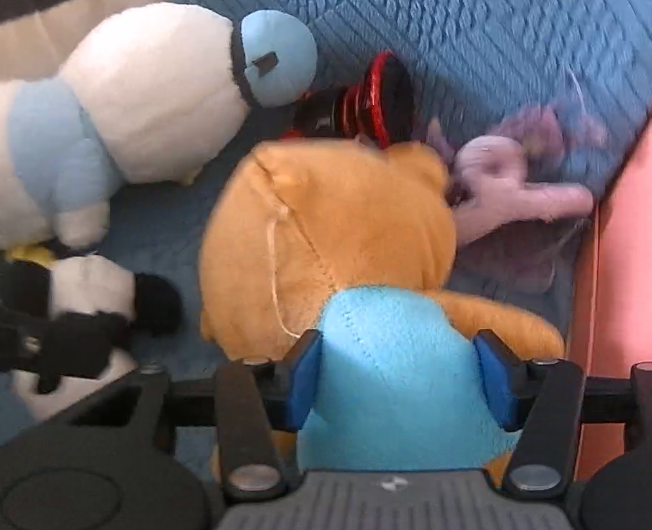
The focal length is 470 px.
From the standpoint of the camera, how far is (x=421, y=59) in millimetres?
288

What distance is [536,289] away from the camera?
0.28 metres

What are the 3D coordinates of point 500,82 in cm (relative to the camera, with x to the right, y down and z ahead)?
(11.0, -11.7, 26.9)

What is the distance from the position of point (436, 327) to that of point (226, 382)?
5.5 centimetres

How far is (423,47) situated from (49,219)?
0.26m

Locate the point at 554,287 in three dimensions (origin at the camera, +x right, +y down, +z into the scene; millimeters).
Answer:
(147, 16, 279)

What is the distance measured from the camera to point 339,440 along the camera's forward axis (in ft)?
0.33

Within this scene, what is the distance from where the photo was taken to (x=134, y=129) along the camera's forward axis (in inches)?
9.49

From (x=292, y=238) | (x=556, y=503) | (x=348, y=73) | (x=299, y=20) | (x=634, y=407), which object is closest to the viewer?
(x=556, y=503)

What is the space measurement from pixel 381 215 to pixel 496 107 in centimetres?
18.9

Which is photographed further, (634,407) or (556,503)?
(634,407)

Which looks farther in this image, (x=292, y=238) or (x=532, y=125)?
(x=532, y=125)

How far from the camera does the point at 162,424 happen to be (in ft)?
0.25

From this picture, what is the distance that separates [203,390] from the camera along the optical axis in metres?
0.09

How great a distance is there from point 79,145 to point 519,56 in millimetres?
264

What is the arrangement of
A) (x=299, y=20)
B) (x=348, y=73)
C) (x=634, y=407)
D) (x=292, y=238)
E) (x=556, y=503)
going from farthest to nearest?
(x=348, y=73)
(x=299, y=20)
(x=292, y=238)
(x=634, y=407)
(x=556, y=503)

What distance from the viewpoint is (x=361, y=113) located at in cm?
27.5

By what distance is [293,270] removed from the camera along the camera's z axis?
0.14 metres

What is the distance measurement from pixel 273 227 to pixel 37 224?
0.591 ft

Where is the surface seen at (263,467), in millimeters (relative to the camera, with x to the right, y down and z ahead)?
(-10, 29, 62)

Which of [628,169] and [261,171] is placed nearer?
[261,171]

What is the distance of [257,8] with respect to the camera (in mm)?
307

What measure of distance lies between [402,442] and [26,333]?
0.12 m
